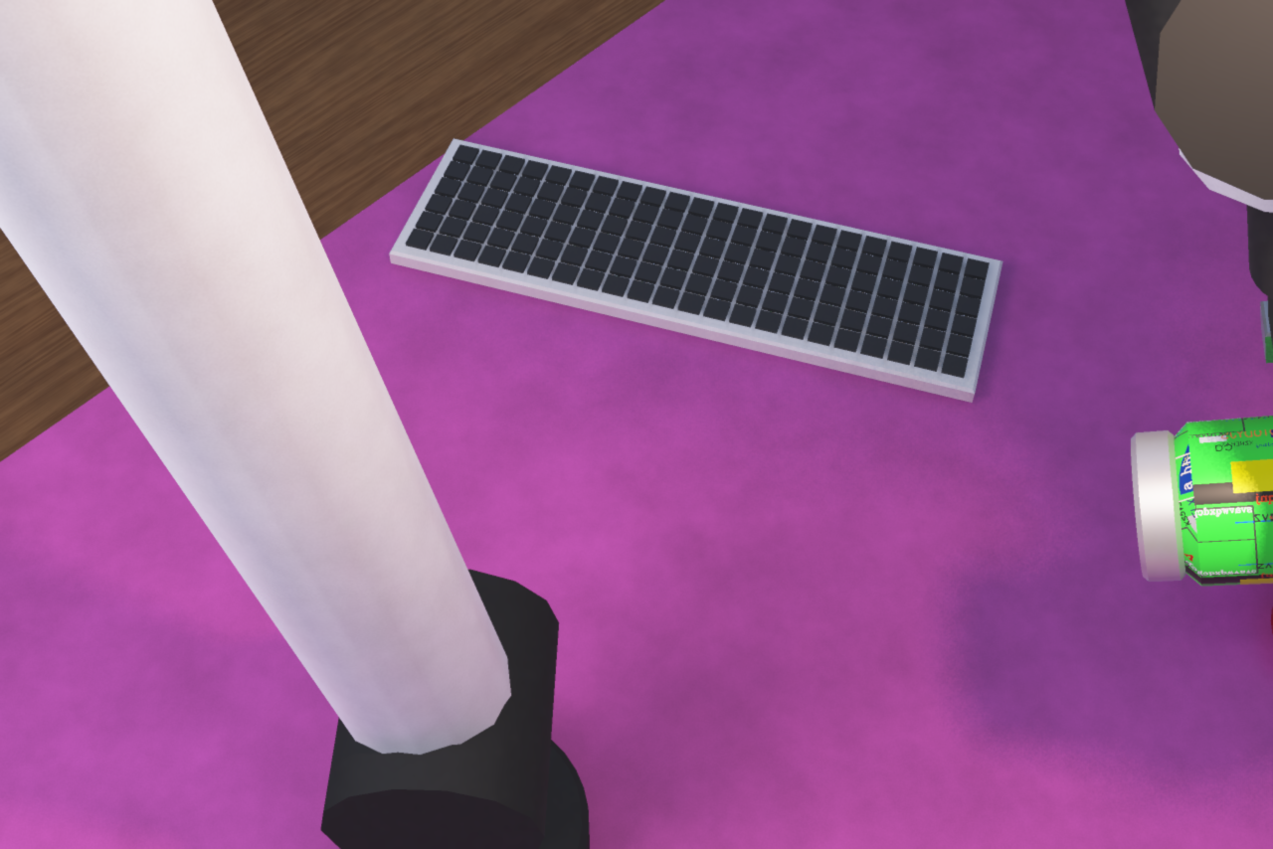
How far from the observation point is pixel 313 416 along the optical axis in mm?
461

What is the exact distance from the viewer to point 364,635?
55.2cm

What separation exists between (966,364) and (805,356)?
0.365 ft

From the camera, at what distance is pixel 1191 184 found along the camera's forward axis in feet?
3.765

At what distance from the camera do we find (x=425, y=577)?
55.4cm

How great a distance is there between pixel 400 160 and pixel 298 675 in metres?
1.384

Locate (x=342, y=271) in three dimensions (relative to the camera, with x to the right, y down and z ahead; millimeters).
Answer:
(-218, -113, 1083)

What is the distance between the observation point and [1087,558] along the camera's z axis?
3.088ft

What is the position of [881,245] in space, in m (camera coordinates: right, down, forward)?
(0.181, -0.133, 1.082)

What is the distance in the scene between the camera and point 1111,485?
38.40 inches

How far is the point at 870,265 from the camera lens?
42.08 inches

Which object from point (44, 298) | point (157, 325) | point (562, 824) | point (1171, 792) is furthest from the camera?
point (44, 298)

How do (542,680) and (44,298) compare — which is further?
(44,298)

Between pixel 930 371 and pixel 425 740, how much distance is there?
0.517 meters

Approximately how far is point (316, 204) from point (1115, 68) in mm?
1221

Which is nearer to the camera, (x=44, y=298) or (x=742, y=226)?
(x=742, y=226)

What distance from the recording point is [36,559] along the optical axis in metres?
0.932

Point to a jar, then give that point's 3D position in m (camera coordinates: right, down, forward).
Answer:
(1205,501), at (0.198, 0.027, 0.509)
